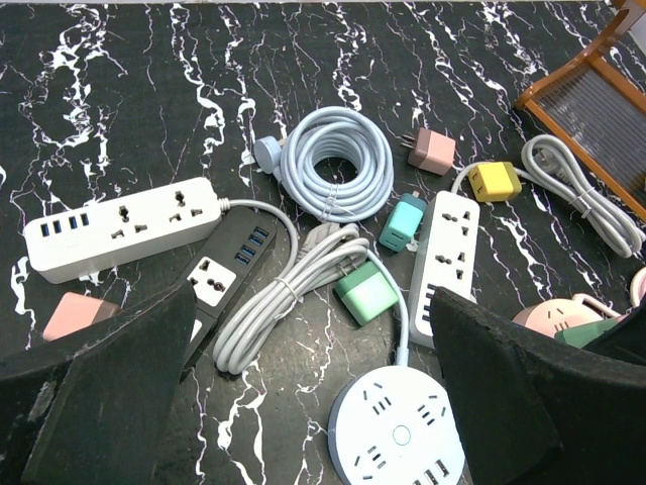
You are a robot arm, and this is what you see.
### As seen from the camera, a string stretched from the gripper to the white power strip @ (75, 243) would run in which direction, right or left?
Left

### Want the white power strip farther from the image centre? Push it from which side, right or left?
Right

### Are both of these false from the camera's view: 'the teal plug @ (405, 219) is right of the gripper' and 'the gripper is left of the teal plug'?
No

